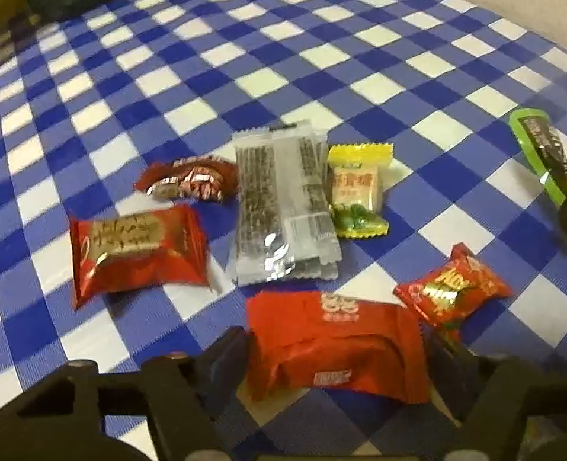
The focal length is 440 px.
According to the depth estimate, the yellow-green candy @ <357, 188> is 7.9 inches from the camera.
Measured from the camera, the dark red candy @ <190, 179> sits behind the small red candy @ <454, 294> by 2.2 inches.
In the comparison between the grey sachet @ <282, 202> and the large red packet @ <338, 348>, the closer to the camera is the large red packet.
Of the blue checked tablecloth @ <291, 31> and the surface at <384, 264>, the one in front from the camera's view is the surface at <384, 264>.
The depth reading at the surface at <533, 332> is 6.4 inches.
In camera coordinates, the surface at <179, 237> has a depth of 7.3 inches.
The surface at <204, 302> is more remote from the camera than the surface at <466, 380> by 3.7 inches.
